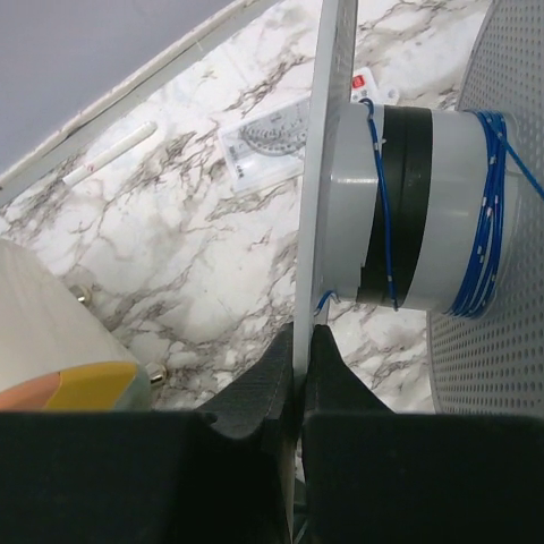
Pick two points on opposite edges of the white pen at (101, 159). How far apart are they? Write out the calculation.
Real span: about 12.9 cm
Edge pixels: (65, 184), (155, 124)
Span in pixels = sqrt((155 - 65)^2 + (184 - 124)^2) = 108 px
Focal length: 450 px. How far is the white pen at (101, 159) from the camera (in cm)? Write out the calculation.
Distance from the camera = focal length * real span / span in pixels = 450 * 12.9 / 108 = 53.8 cm
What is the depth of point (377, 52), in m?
0.46
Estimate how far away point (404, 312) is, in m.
0.43
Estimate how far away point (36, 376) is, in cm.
27.8
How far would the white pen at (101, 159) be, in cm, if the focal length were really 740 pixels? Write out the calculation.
Distance from the camera = focal length * real span / span in pixels = 740 * 12.9 / 108 = 88.4 cm
